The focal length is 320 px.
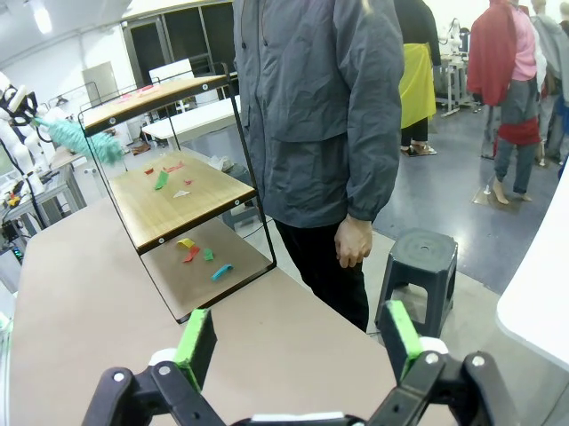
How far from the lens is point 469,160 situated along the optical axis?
2509mm

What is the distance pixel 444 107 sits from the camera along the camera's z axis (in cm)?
393.1

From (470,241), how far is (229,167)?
5.790ft

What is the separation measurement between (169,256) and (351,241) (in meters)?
0.393

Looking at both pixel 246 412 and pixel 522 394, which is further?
pixel 522 394

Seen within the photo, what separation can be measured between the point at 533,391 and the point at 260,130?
1.320 metres

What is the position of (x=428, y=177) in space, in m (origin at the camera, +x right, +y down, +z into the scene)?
(1.169, -0.367, 2.421)

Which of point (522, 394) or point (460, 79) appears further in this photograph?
point (460, 79)

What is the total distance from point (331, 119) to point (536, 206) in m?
2.051

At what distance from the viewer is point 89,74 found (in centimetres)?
470.7

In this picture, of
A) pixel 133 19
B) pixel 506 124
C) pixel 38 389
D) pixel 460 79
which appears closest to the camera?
pixel 38 389

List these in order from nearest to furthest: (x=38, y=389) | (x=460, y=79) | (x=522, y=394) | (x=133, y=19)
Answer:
(x=38, y=389) → (x=522, y=394) → (x=460, y=79) → (x=133, y=19)

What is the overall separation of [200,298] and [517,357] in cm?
124.9

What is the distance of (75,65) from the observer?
4444 mm

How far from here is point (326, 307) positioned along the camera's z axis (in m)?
0.484

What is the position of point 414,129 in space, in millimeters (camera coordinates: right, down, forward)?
(1280, -915, 2890)

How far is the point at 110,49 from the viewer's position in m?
4.812

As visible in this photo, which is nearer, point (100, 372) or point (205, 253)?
point (100, 372)

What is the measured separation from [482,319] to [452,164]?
5.620 feet

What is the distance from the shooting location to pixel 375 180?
0.540 meters

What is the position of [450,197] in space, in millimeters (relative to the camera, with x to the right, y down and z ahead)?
(1195, -178, 2100)

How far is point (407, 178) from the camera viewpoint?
97.18 inches

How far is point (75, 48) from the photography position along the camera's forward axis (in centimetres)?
430.6
